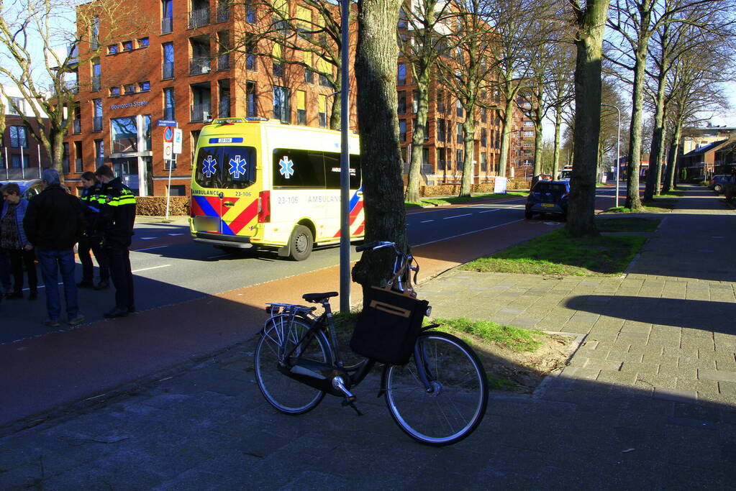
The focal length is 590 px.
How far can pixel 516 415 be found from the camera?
156 inches

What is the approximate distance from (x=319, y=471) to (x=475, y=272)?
7.20 m

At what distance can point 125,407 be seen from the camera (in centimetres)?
436

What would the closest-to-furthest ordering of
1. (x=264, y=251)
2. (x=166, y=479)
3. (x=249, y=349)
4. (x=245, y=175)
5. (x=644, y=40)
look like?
(x=166, y=479), (x=249, y=349), (x=245, y=175), (x=264, y=251), (x=644, y=40)

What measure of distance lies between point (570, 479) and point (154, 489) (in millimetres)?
2175

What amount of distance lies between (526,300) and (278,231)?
561cm

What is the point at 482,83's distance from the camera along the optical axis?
4862cm

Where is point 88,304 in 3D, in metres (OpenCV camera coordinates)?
(-3.81, 0.80, 8.04)

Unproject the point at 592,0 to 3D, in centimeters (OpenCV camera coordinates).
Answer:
(524, -572, 1376)

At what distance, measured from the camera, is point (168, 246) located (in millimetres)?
14305

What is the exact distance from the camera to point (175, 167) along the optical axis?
39219 millimetres

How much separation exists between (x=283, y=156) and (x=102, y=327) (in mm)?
5692

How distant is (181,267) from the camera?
1120cm

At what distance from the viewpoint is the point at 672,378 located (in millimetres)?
4574

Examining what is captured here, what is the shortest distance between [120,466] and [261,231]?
811 cm

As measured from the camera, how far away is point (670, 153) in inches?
1897

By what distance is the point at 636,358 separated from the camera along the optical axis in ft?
16.8

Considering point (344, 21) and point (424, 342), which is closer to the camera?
point (424, 342)

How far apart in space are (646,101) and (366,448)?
43003 millimetres

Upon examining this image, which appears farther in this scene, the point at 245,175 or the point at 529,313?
the point at 245,175

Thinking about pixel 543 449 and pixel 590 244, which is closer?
pixel 543 449

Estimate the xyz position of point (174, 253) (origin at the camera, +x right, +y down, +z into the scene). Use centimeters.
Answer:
(-431, 18, 1312)

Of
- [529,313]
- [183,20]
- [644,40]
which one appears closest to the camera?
[529,313]
